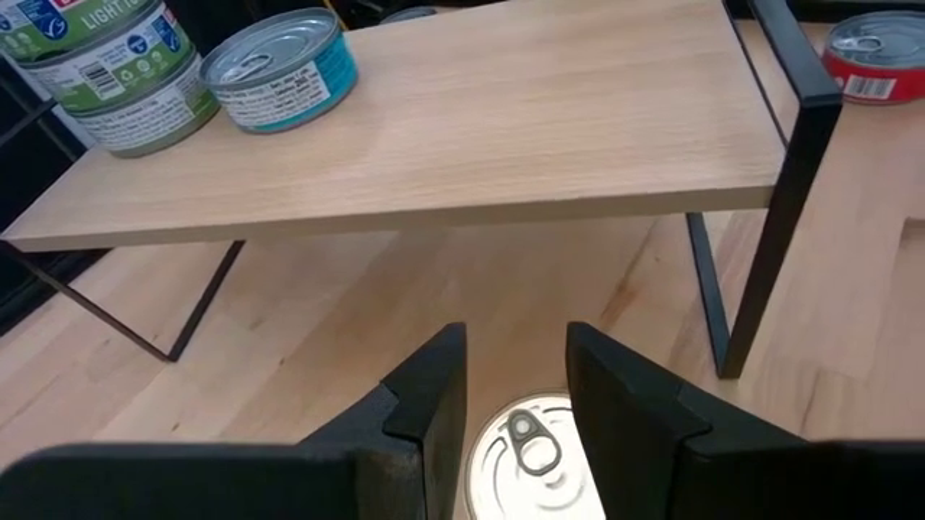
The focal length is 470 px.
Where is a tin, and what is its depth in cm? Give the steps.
Pixel: (278, 72)
Opposite edges: (220, 99), (346, 45)
Span in pixels = sqrt((346 - 220)**2 + (99 - 45)**2) = 137 px
True span ~ 7.5 cm
Depth = focal length * true span / span in pixels = 470 * 7.5 / 137 = 25.7 cm
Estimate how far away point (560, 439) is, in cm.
22.5
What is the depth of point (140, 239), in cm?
24.3
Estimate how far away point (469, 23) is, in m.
0.298
